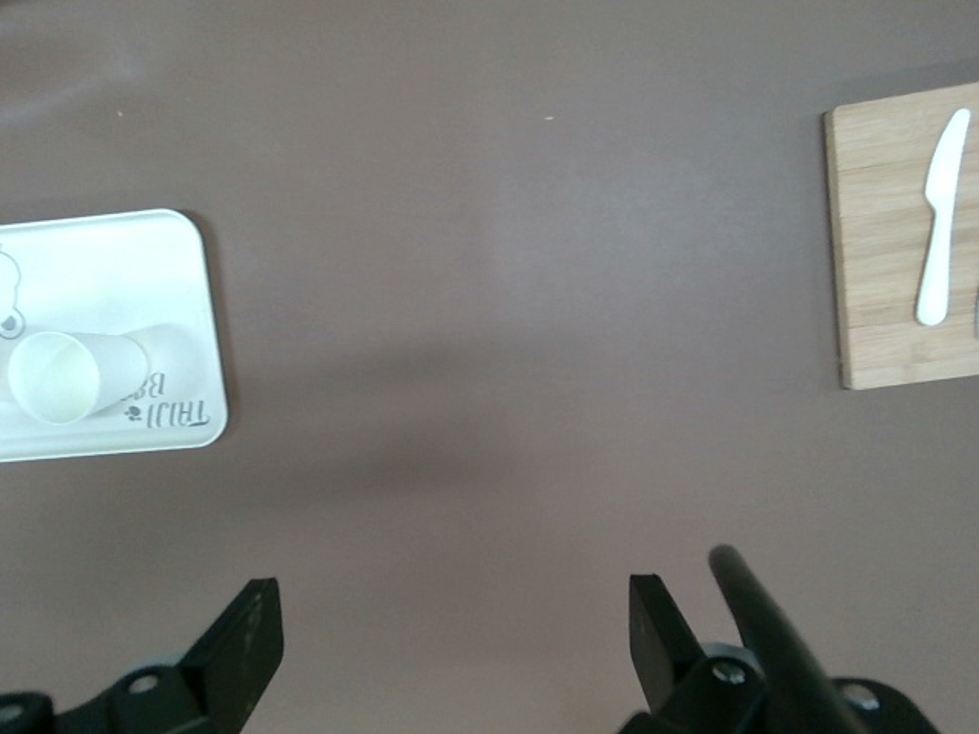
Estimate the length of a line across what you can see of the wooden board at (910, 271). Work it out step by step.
Physical size ≈ 23.6 cm
Edge pixels: (901, 97), (916, 381)
Apparent size = sqrt((916 - 901)^2 + (381 - 97)^2) = 284 px
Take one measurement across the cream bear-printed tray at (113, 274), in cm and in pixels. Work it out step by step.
Physical size ≈ 22.2 cm
Edge pixels: (97, 215), (115, 452)
Apparent size = sqrt((115 - 97)^2 + (452 - 215)^2) = 238 px
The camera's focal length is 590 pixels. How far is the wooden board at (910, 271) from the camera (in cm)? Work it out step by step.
Depth = focal length * physical size / apparent size = 590 * 23.6 / 284 = 49.0 cm
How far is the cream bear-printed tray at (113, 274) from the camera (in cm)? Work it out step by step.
Depth = focal length * physical size / apparent size = 590 * 22.2 / 238 = 55.0 cm
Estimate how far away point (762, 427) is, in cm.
53.4
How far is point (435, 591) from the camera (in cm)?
57.4
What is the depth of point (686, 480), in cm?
54.5
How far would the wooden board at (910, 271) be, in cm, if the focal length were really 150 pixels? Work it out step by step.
Depth = focal length * physical size / apparent size = 150 * 23.6 / 284 = 12.5 cm
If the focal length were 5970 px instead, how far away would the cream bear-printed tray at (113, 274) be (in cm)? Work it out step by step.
Depth = focal length * physical size / apparent size = 5970 * 22.2 / 238 = 556.9 cm
